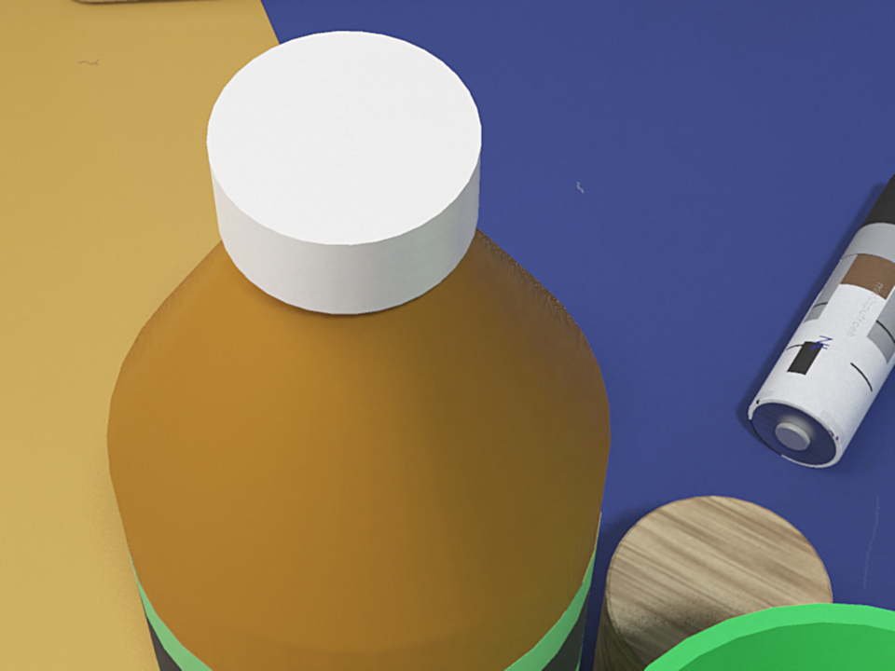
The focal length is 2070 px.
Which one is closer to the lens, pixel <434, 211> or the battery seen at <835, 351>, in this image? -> Pixel <434, 211> is closer.
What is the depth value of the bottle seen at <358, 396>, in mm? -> Looks like 241mm.
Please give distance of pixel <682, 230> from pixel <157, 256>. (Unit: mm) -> About 118mm.
